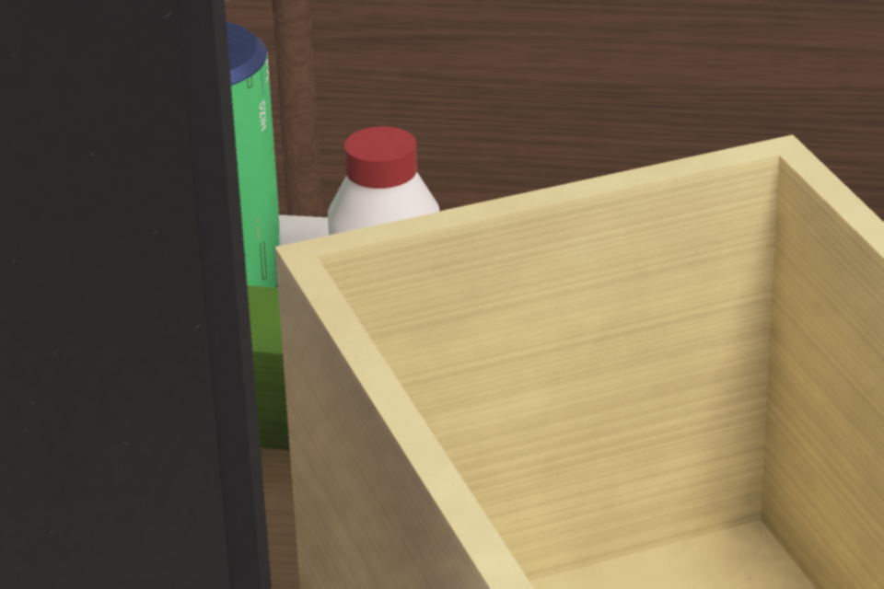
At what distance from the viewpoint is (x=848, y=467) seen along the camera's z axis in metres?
0.93

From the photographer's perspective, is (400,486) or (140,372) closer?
(140,372)

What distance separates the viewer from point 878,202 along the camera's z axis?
2.44 m

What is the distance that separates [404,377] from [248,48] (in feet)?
0.83

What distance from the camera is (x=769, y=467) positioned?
100.1 centimetres

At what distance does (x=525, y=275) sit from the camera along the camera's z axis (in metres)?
0.92

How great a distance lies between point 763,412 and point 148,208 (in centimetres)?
39.2

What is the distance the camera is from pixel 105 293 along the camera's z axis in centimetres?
68.1

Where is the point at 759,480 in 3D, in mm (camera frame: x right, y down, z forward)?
(125, 74, 1009)

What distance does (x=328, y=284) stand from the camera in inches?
34.02

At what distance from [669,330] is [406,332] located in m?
0.11

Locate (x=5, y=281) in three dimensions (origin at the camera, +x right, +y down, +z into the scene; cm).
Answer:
(-11.7, -0.4, 68.8)

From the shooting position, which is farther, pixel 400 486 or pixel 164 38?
pixel 400 486

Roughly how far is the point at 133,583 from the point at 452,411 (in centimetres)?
22.5

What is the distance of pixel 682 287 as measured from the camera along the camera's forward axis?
3.102 ft

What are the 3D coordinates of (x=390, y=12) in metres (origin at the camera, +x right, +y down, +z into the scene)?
(-0.056, -0.310, 2.808)

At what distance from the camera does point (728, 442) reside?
0.99 m

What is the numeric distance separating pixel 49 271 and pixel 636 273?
0.31 meters

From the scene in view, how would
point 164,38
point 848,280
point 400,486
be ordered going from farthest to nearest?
point 848,280 > point 400,486 > point 164,38

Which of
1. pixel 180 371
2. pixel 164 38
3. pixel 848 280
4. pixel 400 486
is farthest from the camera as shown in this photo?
pixel 848 280

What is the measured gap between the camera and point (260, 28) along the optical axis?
9.127 ft

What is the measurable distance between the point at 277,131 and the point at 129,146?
6.364 feet

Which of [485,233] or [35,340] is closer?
[35,340]
